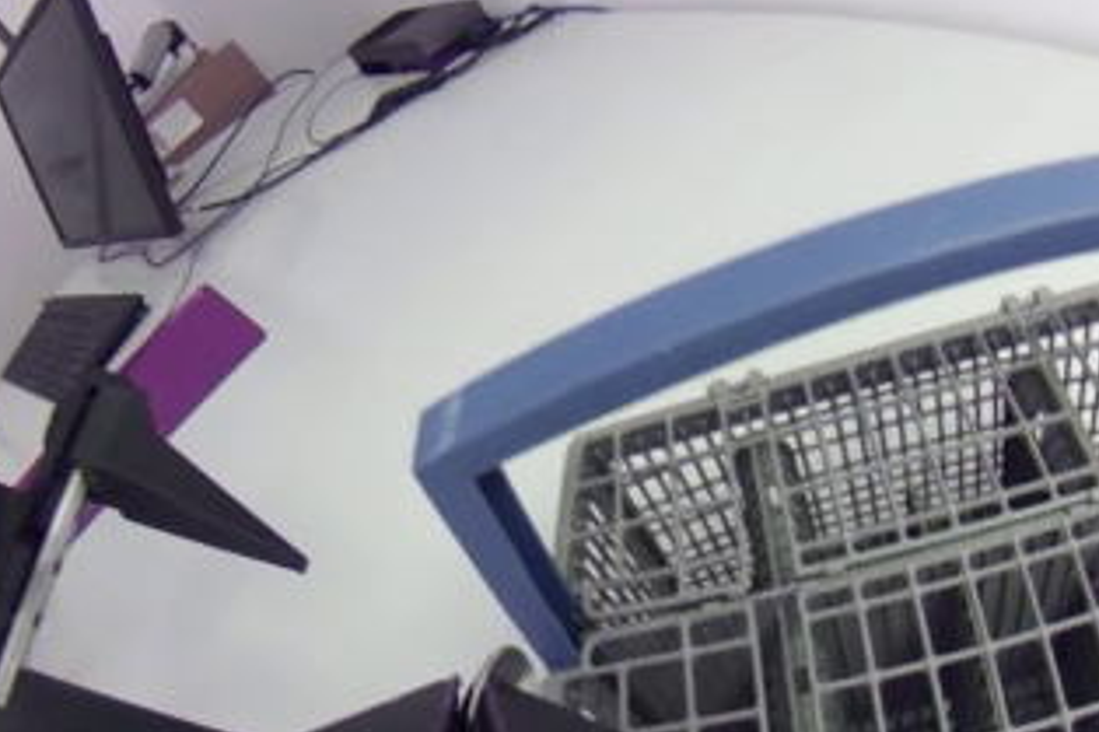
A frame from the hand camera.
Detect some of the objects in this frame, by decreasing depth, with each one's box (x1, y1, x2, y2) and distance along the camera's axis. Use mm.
- brown cardboard box: [144, 42, 270, 165], 2005 mm
- black keyboard: [4, 294, 147, 403], 1007 mm
- purple folder: [77, 287, 266, 532], 776 mm

